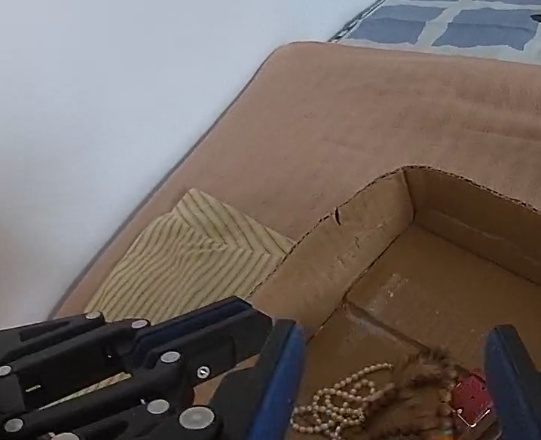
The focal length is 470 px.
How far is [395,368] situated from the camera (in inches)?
10.57

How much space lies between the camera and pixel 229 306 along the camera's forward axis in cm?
19.4

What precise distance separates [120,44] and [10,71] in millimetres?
122

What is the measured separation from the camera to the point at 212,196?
0.46m

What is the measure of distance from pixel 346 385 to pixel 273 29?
1.550 feet

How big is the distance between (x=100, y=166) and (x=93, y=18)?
150 mm

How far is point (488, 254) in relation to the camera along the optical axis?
0.941 feet

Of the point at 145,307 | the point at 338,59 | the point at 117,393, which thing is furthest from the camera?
the point at 338,59

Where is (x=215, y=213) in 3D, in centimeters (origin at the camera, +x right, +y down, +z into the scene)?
(-5.1, -0.6, 43.1)

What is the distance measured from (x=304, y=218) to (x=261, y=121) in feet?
0.55

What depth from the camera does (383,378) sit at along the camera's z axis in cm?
26.7

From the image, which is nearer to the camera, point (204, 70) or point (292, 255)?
point (292, 255)

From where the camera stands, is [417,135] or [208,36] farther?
[208,36]

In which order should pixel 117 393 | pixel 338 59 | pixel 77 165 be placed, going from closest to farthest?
1. pixel 117 393
2. pixel 77 165
3. pixel 338 59

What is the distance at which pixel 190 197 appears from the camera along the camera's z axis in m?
0.46

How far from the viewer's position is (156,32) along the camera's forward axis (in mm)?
465

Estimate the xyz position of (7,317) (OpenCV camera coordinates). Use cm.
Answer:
(-28.0, 9.8, 41.8)

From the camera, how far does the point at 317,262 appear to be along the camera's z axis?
11.68 inches

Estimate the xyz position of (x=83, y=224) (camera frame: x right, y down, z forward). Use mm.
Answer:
(-202, 5, 467)

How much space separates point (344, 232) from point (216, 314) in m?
0.14

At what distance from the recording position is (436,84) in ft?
1.48

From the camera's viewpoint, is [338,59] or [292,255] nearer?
[292,255]

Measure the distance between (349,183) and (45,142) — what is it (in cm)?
29.6
